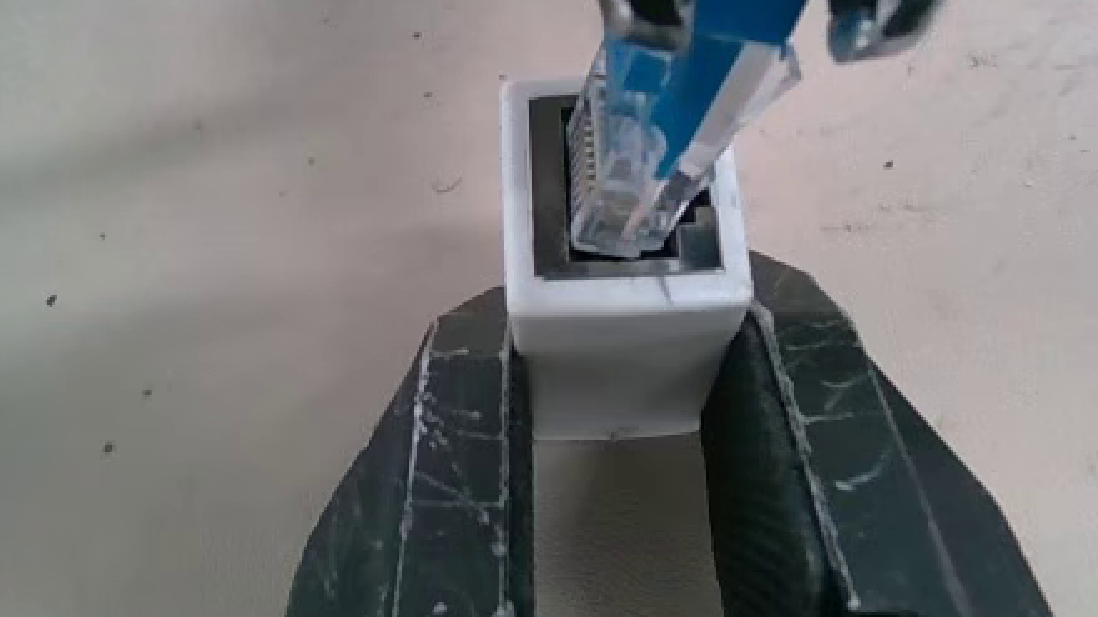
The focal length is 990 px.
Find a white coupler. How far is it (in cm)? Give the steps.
Position in the image: (625, 306)
Opposite edges: (502, 261), (747, 254)
Apparent size = √((747 − 502)² + (261 − 254)²) = 245 px
Real size ≈ 1.9 cm
Depth = focal length × real size / apparent size = 990 × 1.9 / 245 = 7.7 cm
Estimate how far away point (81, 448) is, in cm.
10.8
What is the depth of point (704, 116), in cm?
6.3
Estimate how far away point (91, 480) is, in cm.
10.6
